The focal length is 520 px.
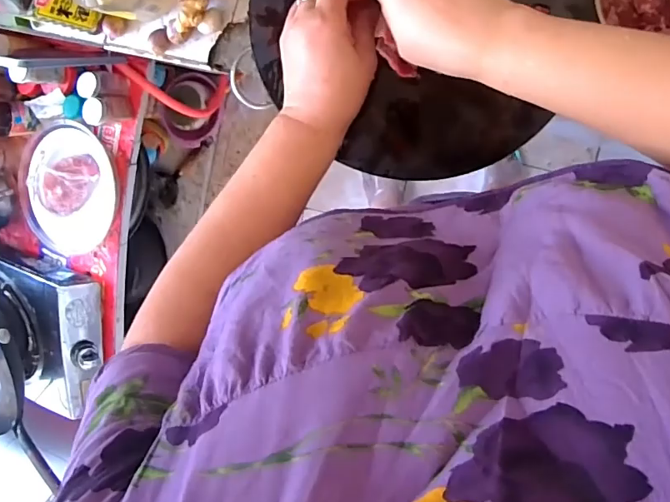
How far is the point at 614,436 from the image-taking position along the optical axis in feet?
0.469

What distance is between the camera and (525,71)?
0.929ft

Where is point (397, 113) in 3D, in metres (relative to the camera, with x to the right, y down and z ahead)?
(0.054, -0.122, 0.444)

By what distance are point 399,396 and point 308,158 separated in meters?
0.225

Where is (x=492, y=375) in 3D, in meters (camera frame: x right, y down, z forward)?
(0.057, 0.049, 0.186)

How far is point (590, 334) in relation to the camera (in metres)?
0.172

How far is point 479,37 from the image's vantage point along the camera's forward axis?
29.3 cm

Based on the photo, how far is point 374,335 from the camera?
0.689 feet

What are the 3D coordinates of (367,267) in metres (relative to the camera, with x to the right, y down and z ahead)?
(0.015, 0.008, 0.243)

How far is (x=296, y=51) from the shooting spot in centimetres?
36.9

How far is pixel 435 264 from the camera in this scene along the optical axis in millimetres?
250

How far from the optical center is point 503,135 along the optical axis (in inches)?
17.21

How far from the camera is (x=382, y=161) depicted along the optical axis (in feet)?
1.467
